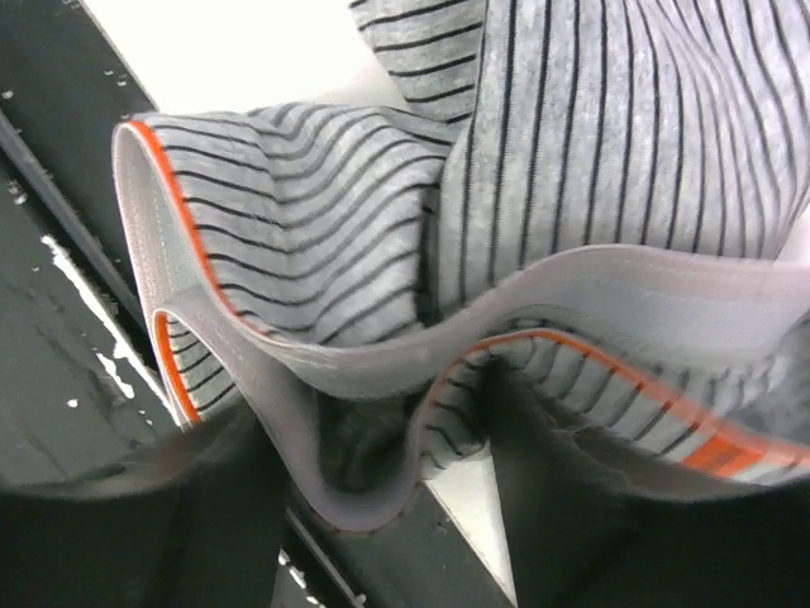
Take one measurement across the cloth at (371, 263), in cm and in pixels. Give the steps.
True span ~ 15.3 cm
Edge pixels: (139, 290), (797, 215)
Span in the image = sqrt((797 - 139)**2 + (290 - 215)**2) = 662 px
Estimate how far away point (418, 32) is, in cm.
11.9
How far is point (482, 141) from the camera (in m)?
0.106
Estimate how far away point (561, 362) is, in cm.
12.1
